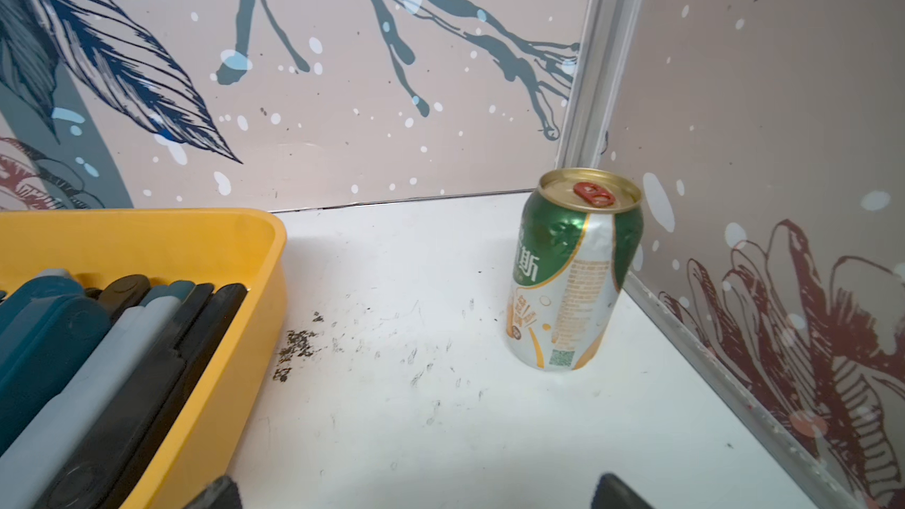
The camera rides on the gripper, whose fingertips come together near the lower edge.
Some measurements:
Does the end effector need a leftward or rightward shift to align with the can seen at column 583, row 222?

right

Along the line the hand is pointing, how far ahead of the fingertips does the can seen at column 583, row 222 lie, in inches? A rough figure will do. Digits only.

5

